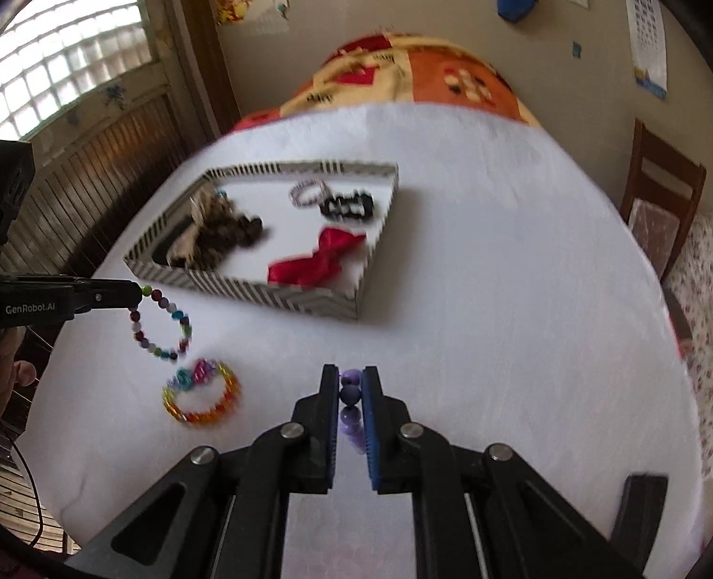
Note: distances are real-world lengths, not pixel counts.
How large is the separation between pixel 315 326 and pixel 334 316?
0.019 m

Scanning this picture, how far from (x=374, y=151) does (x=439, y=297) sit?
10.79 inches

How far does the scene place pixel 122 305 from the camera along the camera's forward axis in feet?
0.511

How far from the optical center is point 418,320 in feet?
0.808

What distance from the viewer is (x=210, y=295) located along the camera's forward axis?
0.934 feet

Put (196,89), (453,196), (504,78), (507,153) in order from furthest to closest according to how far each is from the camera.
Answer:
(196,89)
(504,78)
(507,153)
(453,196)

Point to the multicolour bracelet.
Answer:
(162, 324)

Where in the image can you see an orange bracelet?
(203, 397)

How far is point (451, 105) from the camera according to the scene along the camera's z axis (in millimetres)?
422

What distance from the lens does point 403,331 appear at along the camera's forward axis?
24.1 cm

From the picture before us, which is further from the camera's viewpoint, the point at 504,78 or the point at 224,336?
the point at 504,78

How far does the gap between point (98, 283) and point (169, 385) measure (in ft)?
0.408

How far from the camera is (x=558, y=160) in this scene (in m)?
0.378

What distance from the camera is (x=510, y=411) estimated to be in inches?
7.34

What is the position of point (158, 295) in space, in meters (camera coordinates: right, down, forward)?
(-0.148, 0.003, 0.180)

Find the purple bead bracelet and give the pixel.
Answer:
(348, 395)

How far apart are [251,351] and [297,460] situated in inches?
7.45

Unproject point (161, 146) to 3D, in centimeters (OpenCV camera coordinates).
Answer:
(-49.4, -37.4, 54.9)

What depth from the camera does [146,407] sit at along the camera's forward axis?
205mm

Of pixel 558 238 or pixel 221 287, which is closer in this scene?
pixel 221 287
